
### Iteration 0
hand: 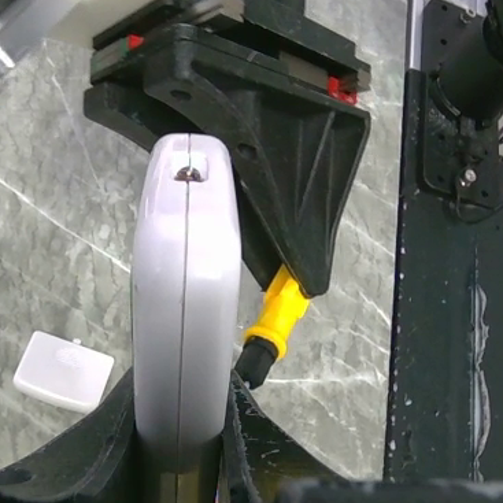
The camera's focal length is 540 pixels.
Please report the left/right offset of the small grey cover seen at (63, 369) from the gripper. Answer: About 3.1 inches left, I think.

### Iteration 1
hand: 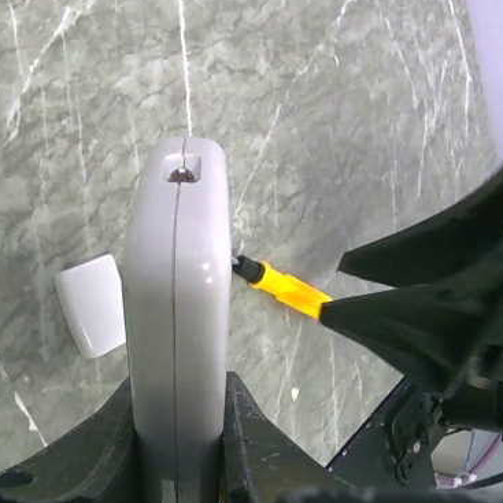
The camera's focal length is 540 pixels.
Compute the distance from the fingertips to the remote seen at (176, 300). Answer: About 2.8 inches straight-line.
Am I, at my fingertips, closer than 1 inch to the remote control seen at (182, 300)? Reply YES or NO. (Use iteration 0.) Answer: NO.
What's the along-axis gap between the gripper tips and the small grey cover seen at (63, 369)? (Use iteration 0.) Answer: 3.4 inches more.
